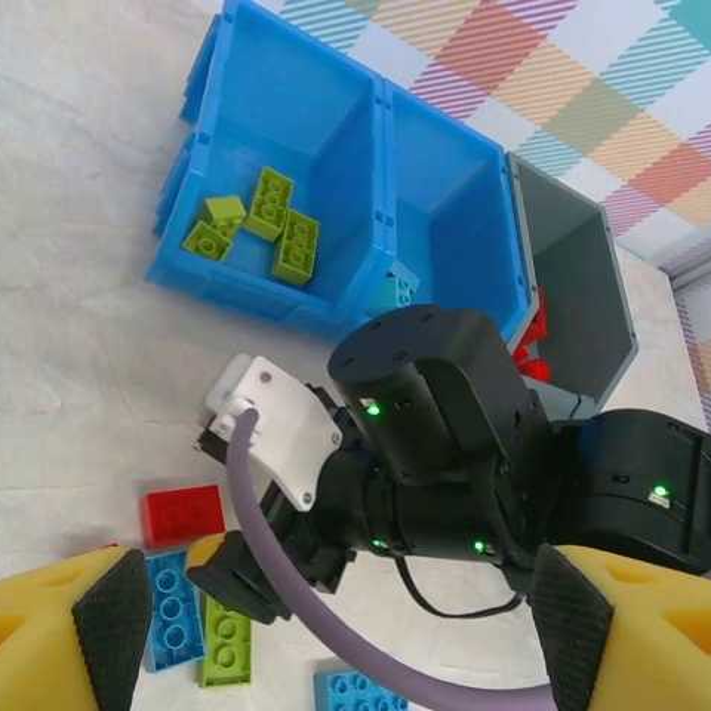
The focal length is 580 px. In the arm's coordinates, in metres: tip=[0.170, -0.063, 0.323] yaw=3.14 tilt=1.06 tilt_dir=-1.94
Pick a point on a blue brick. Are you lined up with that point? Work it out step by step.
Blue brick: pixel (175, 640)
Going straight down, the gripper lands at: (43, 648)
Gap right in the image ≈ 0.068 m
Gap up in the image ≈ 0.004 m
Image right, in the arm's axes = (cos(yaw), sin(yaw)) = (cos(3.14), sin(3.14)) = (-1.000, 0.002)
Image up, in the arm's axes = (-sin(yaw), cos(yaw)) = (-0.002, -1.000)
Move = gap right × image right + gap up × image up = 0.068 × (-1.000, 0.002) + 0.004 × (-0.002, -1.000) = (-0.068, -0.004) m
New position = tip + move = (0.170, -0.063) + (-0.068, -0.004) = (0.102, -0.067) m
Length of the move = √((-0.068)² + (-0.004)²) = 0.068 m
Lined up (within 0.02 m)? 0.068 ≥ 0.02, so no
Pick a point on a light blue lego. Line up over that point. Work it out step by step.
Light blue lego: pixel (396, 292)
Going straight down, the gripper lands at: (43, 648)
Gap right in the image ≈ 0.227 m
Gap up in the image ≈ 0.290 m
Image right, in the arm's axes = (cos(yaw), sin(yaw)) = (cos(3.14), sin(3.14)) = (-1.000, 0.002)
Image up, in the arm's axes = (-sin(yaw), cos(yaw)) = (-0.002, -1.000)
Move = gap right × image right + gap up × image up = 0.227 × (-1.000, 0.002) + 0.290 × (-0.002, -1.000) = (-0.228, -0.290) m
New position = tip + move = (0.170, -0.063) + (-0.228, -0.290) = (-0.058, -0.353) m
Length of the move = √((-0.228)² + (-0.290)²) = 0.369 m
Already lined up (within 0.02 m)? 0.369 ≥ 0.02, so no
